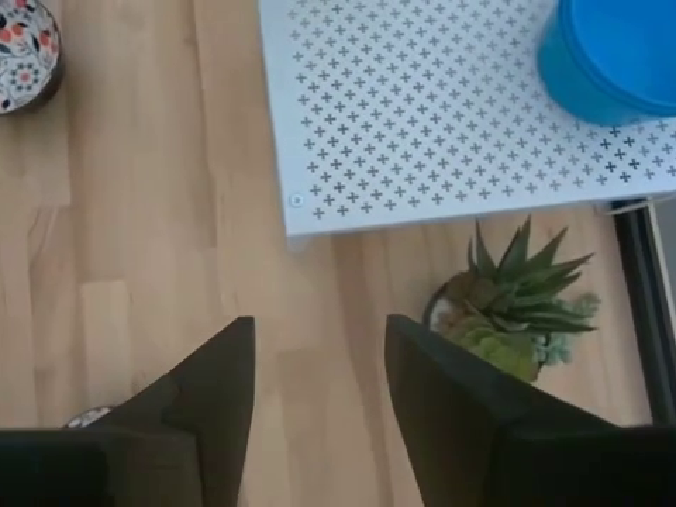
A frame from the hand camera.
(1) Assuming x increases rightward, does the small potted plant at x=499, y=310 have a smaller x-coordinate than the image's centre pixel?
Solution: No
(2) Which side edge of the image, right or left, would the small potted plant at x=499, y=310 reach first if pushed sideways along the shortest route out?
Solution: Right
(3) Would nudging the camera leftward bring the blue bowl at x=637, y=65 closer to the middle of the view?
Solution: No
(4) Which side edge, right or left, would the blue bowl at x=637, y=65 leave the frame through if it took the shortest horizontal path out?
Solution: Right
